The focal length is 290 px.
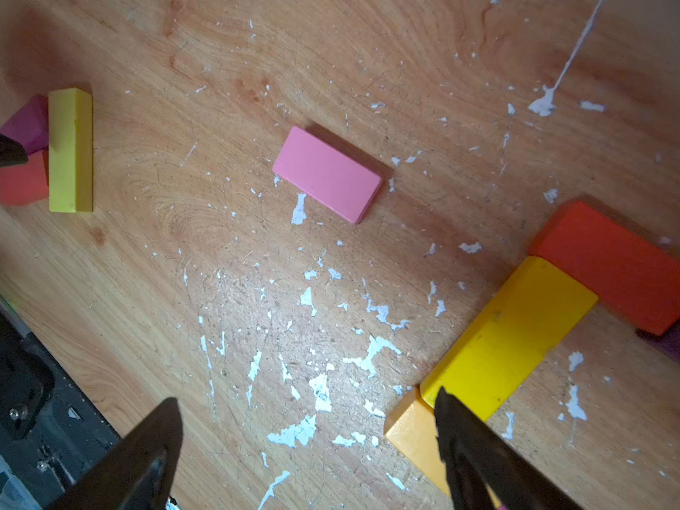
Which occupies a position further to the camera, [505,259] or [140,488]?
[505,259]

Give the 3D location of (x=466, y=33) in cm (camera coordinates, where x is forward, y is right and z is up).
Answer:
(16.3, 6.8, 11.3)

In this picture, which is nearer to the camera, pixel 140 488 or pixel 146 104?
pixel 140 488

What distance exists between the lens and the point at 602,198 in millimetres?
157

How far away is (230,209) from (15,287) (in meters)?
0.239

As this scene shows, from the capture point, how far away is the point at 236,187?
0.624 feet

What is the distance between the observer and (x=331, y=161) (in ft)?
0.534

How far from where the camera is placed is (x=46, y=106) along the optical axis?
0.675 feet

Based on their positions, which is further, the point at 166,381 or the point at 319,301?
the point at 166,381

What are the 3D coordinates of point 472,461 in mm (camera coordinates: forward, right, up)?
(81, 34, -51)

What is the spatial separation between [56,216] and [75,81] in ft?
0.354

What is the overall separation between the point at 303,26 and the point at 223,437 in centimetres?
26.7

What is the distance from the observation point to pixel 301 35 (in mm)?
178

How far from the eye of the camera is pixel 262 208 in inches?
7.40

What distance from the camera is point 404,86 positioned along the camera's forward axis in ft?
0.555

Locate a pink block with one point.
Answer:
[327,175]

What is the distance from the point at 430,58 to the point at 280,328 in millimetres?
177

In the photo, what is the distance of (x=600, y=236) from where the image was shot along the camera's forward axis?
14.5 centimetres
